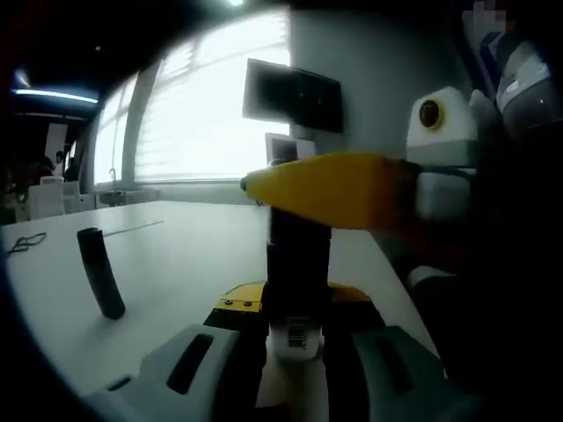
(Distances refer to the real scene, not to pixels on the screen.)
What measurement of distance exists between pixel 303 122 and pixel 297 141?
0.12 metres

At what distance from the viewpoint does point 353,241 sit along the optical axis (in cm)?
35.7

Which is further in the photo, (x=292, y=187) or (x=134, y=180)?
(x=134, y=180)

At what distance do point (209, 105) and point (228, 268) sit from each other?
157.9 centimetres

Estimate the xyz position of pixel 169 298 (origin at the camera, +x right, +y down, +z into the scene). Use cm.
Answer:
(-12.2, 9.5, 14.6)

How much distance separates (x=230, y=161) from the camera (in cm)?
134.1

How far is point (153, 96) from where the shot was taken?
1.55 m

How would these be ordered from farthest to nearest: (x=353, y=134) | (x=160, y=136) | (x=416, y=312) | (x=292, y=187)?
(x=160, y=136)
(x=353, y=134)
(x=416, y=312)
(x=292, y=187)

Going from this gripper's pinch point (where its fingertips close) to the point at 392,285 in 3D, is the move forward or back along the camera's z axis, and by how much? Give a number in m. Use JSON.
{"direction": "forward", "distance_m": 0.057}

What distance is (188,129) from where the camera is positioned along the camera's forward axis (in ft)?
4.65

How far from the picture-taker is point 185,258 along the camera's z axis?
0.26m

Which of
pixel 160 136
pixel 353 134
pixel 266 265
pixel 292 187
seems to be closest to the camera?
pixel 292 187

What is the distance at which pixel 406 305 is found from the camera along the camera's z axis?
138 mm

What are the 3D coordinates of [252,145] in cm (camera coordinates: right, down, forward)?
(-25.0, -43.6, 128.3)

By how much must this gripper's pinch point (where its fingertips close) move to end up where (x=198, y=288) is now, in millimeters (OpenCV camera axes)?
(-97, 42, 51)

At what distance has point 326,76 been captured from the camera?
107.8cm

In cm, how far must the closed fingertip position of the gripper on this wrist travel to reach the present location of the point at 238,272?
12.5

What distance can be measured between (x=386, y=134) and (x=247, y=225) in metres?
1.05

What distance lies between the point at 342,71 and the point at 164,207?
4.679 feet

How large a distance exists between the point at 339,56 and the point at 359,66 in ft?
0.58

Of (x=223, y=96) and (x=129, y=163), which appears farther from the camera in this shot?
(x=129, y=163)

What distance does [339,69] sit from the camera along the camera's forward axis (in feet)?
3.44

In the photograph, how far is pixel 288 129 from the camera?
1194mm

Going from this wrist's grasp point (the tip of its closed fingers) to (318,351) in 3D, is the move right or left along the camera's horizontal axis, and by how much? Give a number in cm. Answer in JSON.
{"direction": "right", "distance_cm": 2.5}

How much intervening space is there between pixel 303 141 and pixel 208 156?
0.80 meters

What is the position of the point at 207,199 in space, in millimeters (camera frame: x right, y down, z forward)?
(-652, -55, 1416)

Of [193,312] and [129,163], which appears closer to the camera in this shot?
[193,312]
